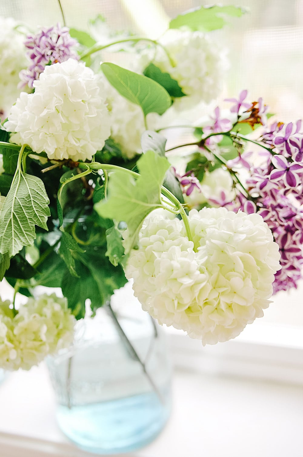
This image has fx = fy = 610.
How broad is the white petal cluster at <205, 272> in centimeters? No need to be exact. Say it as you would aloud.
nine centimetres
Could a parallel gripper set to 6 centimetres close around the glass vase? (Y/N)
N
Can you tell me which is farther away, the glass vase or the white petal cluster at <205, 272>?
the glass vase
